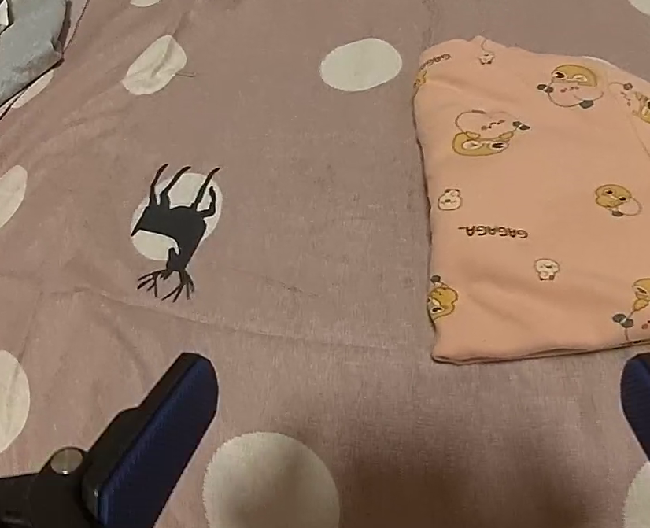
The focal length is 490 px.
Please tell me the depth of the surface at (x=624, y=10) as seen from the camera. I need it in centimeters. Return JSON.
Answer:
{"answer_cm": 36.2}
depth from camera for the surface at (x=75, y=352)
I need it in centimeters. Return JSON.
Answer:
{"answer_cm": 25.5}
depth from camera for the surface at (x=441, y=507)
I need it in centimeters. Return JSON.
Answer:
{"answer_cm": 18.6}
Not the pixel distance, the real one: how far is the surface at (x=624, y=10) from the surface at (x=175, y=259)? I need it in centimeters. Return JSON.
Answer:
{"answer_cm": 45.8}
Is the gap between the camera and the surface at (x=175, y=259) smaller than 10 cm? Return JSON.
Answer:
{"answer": false}
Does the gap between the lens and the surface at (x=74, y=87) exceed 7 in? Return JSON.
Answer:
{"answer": true}
